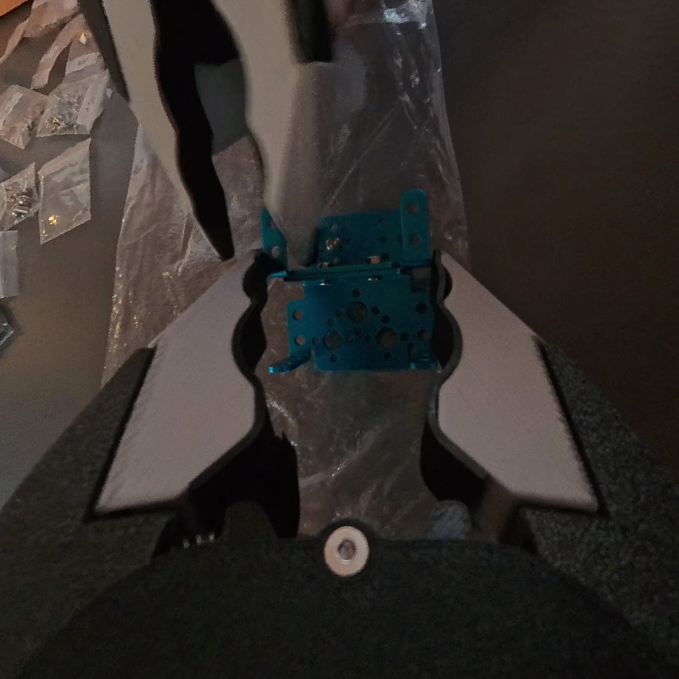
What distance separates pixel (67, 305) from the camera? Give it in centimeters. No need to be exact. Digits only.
22
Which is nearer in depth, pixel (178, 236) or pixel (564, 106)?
pixel (564, 106)
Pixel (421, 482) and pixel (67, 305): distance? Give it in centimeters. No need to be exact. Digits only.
20
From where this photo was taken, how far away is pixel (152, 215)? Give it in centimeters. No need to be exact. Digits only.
21
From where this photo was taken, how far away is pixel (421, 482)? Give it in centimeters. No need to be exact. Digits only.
14
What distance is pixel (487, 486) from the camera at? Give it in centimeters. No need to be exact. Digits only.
7
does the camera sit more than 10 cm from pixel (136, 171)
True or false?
True.
